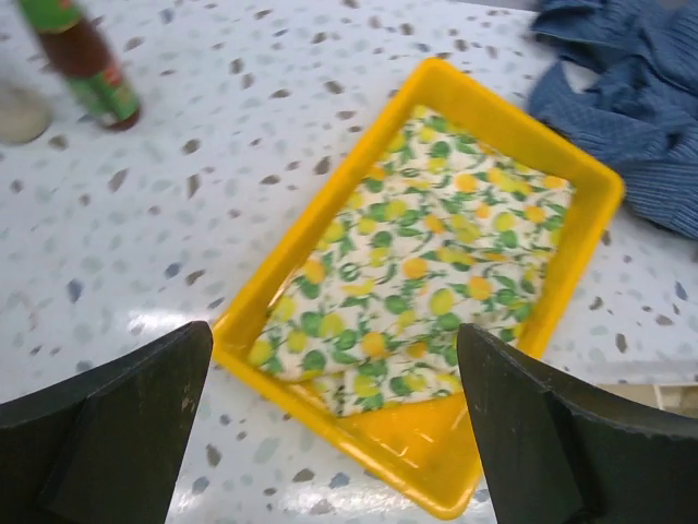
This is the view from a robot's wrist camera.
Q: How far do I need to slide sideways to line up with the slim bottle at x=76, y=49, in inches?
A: 8.5in left
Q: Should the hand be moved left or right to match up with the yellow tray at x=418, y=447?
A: right
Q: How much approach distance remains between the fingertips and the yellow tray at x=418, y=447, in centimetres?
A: 5.6cm
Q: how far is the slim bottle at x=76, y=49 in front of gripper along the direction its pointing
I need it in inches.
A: 11.0in
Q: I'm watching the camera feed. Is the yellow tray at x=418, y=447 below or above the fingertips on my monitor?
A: below
